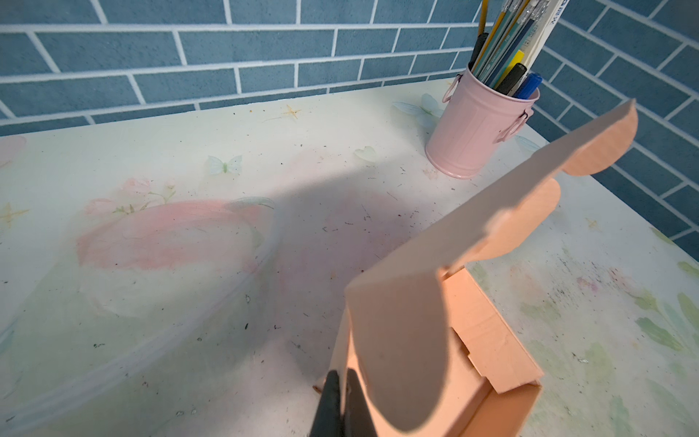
Camera distance of the box at 472,341? Use a full sentence.
In camera coordinates, the box at 472,341 has a depth of 22.1 centimeters.

Are the camera and the spot at pixel 503,100 separated by more than 50 centimeters? Answer yes or no.
No.

Can you estimate how far the box at 472,341 is from the spot at pixel 239,414? Use a full sentence.
The spot at pixel 239,414 and the box at 472,341 sit about 20.3 centimeters from each other.

What distance separates the spot at pixel 319,249 from the camera? Use a full sentence.
The z-distance from the camera to the spot at pixel 319,249 is 27.5 centimeters.

Which one's further back, the spot at pixel 239,414 or the spot at pixel 447,73? Use a full sentence.
For the spot at pixel 239,414 versus the spot at pixel 447,73, the deeper object is the spot at pixel 447,73.

Please tell me whether the spot at pixel 280,406 or the spot at pixel 291,129 is farther from the camera. Use a full sentence.
Of the spot at pixel 280,406 and the spot at pixel 291,129, the more distant from the viewpoint is the spot at pixel 291,129.

